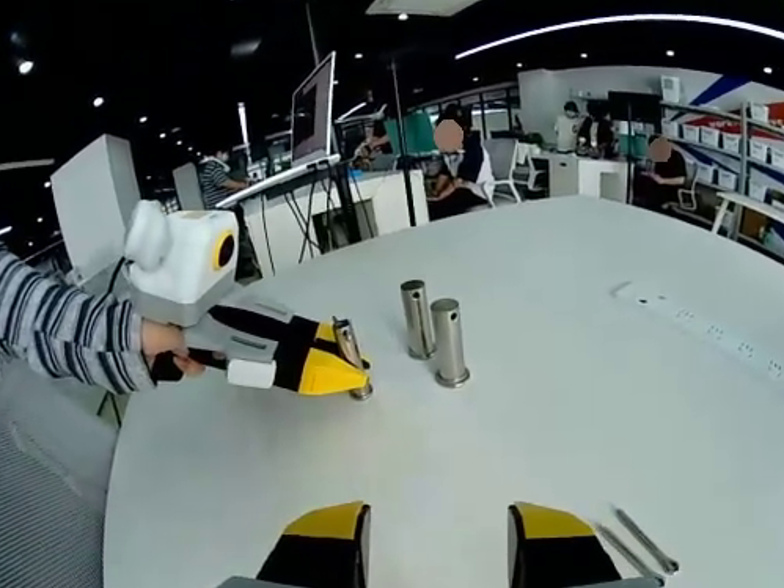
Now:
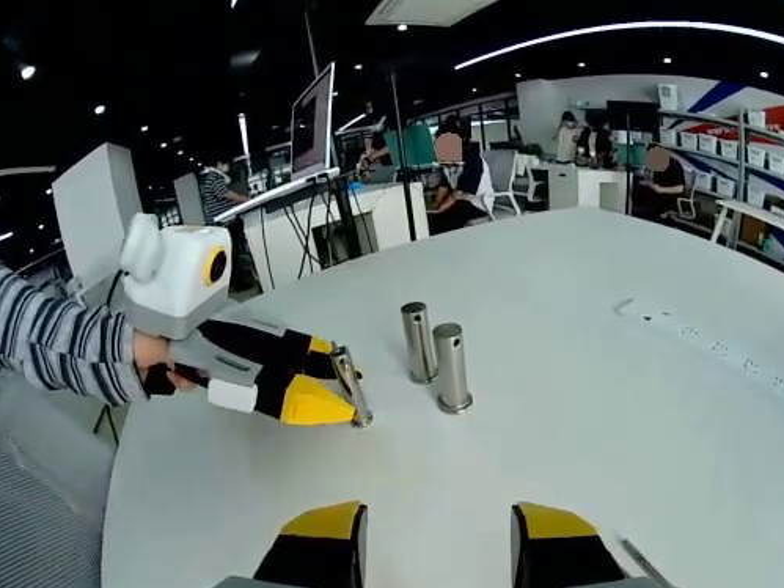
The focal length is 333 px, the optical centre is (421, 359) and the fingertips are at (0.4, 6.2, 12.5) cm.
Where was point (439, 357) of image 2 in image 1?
[437, 332]
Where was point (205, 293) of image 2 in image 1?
[213, 278]
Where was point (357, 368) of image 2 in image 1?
[358, 342]
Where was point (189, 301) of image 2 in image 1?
[198, 286]
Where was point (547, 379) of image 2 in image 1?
[543, 357]
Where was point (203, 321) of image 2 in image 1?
[211, 307]
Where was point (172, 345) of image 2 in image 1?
[184, 331]
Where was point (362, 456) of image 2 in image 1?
[363, 431]
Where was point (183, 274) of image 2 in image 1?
[191, 259]
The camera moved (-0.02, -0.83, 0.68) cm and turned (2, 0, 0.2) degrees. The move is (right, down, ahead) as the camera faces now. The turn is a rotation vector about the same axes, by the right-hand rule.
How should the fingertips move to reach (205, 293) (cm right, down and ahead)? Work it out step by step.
In image 1: (213, 278)
Lens distortion: too large to triangulate
Depth ≈ 18.3 cm
Right of the camera ≈ -14.3 cm
Down from the camera ≈ -4.4 cm
Offset = (right, down, depth) - fingertips = (-14.3, -4.4, 18.3) - (0.4, 6.2, 12.5) = (-14.7, -10.6, 5.8) cm
Would closing now pinch that exact spot? no
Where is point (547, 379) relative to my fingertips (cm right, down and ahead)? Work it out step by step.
In image 1: (543, 357)
Lens distortion: too large to triangulate
Depth ≈ 25.7 cm
Right of the camera ≈ 10.2 cm
Down from the camera ≈ 1.6 cm
Offset = (right, down, depth) - fingertips = (10.2, 1.6, 25.7) - (0.4, 6.2, 12.5) = (9.8, -4.6, 13.2) cm
Would closing now pinch that exact spot? no
